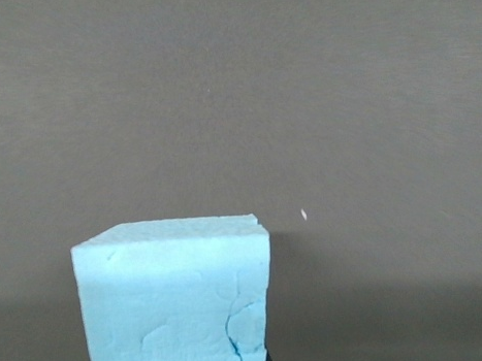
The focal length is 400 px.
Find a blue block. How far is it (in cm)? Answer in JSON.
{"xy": [173, 289], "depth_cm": 11.8}
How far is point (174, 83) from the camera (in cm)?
20.6
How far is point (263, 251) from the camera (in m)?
0.12
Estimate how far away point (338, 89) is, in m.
0.20
